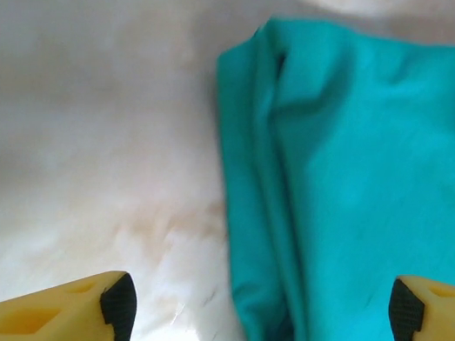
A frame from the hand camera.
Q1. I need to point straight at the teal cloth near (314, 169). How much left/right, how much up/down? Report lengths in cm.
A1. 2.2 centimeters to the right and 0.7 centimeters up

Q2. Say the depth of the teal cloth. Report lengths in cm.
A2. About 14.4 centimeters

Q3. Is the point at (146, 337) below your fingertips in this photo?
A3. Yes

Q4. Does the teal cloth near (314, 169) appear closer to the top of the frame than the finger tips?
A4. Yes

